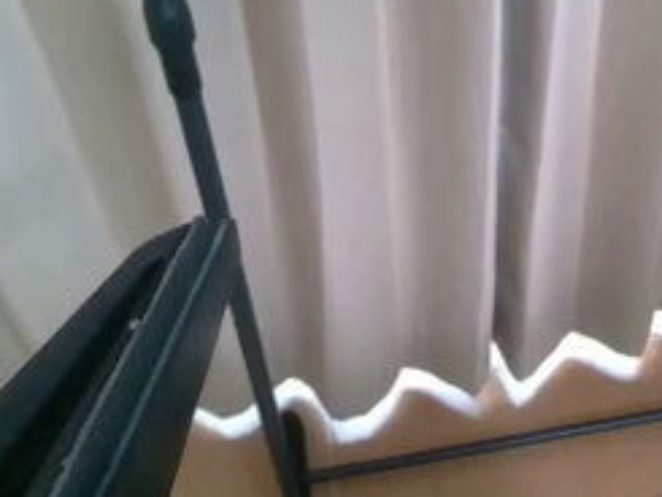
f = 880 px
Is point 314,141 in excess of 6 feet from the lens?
no

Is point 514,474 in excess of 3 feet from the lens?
yes

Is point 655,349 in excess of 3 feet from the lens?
yes

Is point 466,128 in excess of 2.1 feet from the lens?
yes

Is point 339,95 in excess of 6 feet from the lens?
no

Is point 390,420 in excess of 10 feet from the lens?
no

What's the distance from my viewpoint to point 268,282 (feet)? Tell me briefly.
The camera depth at point 268,282 is 4.0 feet.

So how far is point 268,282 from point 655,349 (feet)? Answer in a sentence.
A straight line from point 268,282 to point 655,349 would be 2.2 feet long.

